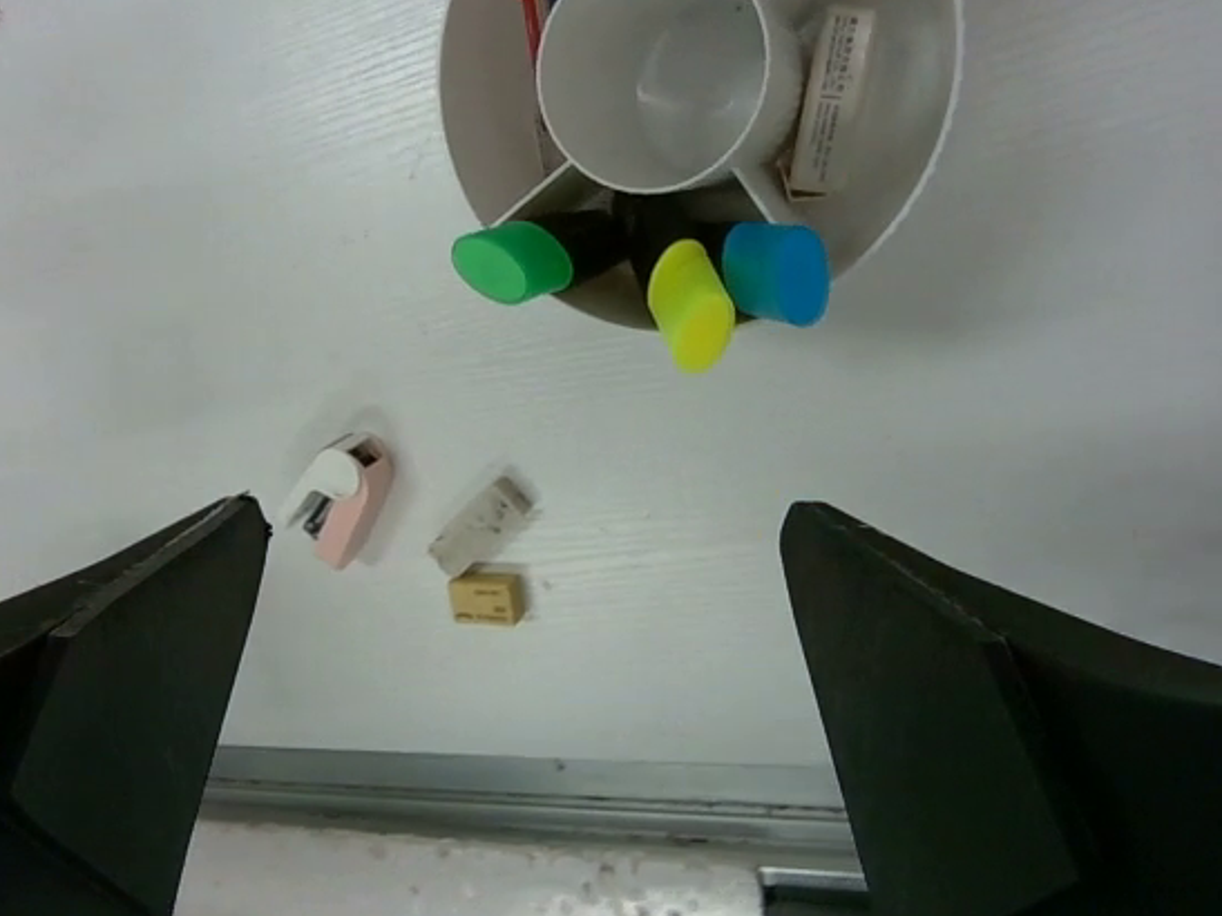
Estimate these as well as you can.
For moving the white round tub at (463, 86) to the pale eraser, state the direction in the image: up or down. Down
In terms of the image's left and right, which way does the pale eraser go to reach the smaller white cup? Right
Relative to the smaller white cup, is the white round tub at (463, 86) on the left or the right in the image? Left
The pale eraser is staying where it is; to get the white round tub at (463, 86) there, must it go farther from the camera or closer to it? Farther
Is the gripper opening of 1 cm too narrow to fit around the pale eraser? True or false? True
